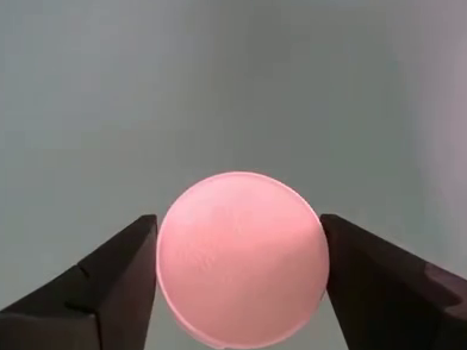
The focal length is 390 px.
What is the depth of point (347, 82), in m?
0.368
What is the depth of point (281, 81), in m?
0.362
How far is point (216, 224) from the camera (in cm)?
10.1
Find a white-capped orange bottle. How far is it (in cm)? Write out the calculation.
Pixel: (242, 274)
Opposite edges: (243, 172), (243, 348)
Size in pixels = 348 - 172 = 176 px
Real size ≈ 4.4 cm
Depth = focal length · real size / size in pixels = 390 · 4.4 / 176 = 9.8 cm
